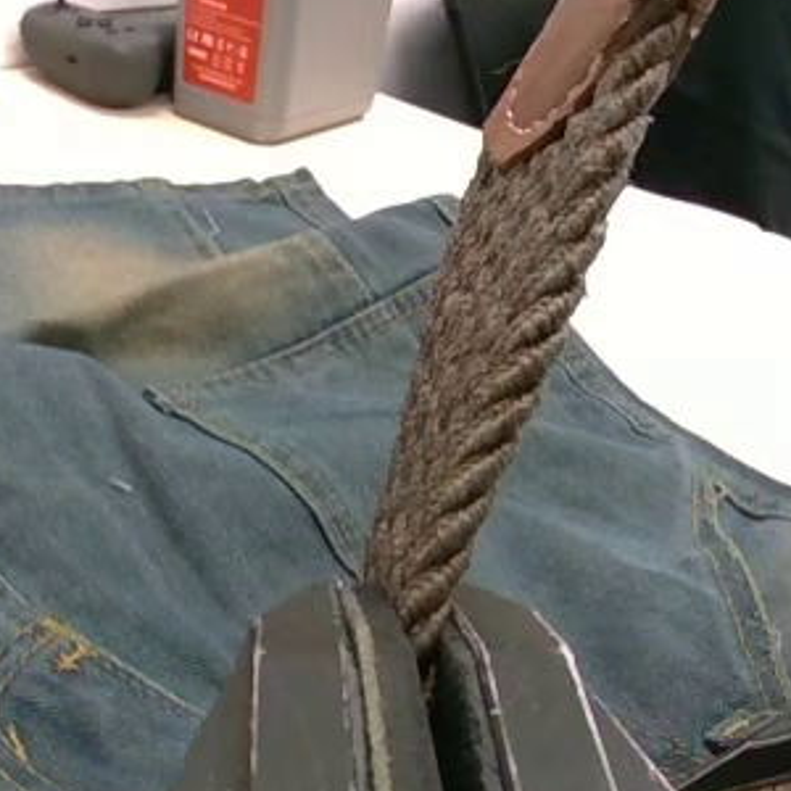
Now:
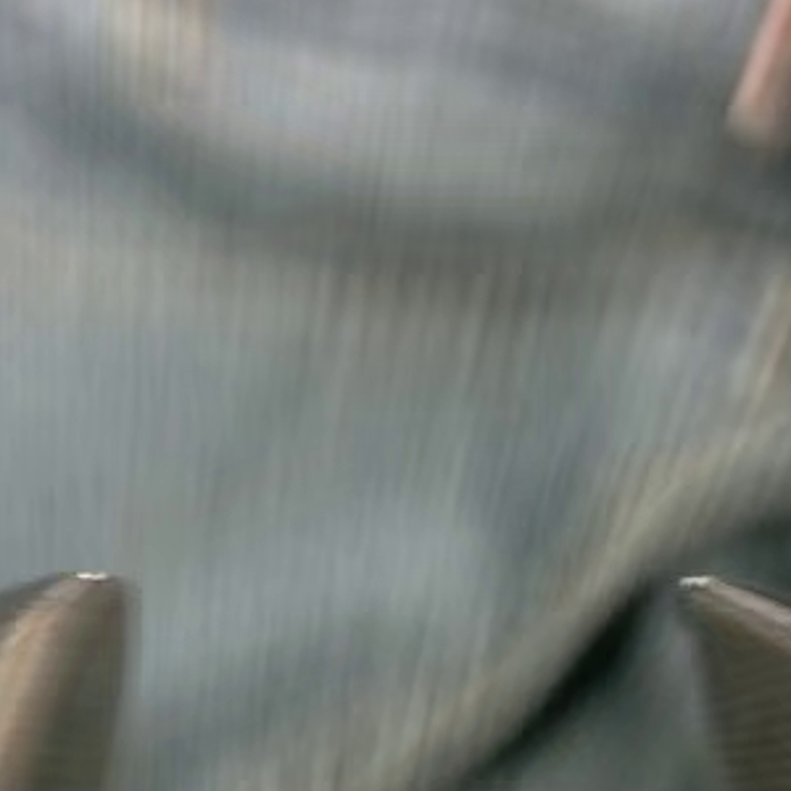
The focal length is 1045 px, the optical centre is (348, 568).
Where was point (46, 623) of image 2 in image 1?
moved
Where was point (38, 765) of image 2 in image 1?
on the gripper
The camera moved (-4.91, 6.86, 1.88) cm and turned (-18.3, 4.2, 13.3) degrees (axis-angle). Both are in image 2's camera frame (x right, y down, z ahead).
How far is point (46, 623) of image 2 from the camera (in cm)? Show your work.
Same point in image 1: it moved, so can't triangulate
Estimated depth: about 7.3 cm
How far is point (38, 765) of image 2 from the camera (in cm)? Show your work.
Same point in image 1: it moves with the camera, so can't triangulate
Estimated depth: about 6.6 cm
